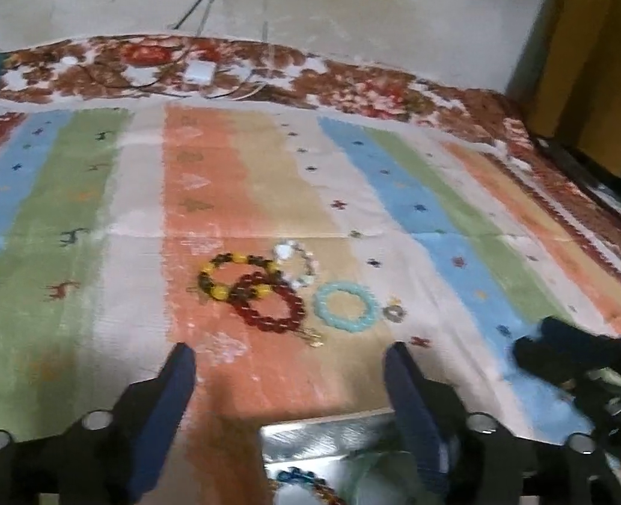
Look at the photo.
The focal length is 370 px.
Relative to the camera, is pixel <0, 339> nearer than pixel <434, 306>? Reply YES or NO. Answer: YES
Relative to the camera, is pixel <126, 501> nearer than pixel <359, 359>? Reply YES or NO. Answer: YES
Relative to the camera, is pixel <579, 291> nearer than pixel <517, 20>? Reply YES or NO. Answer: YES
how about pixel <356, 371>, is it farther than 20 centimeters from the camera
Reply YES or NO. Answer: YES
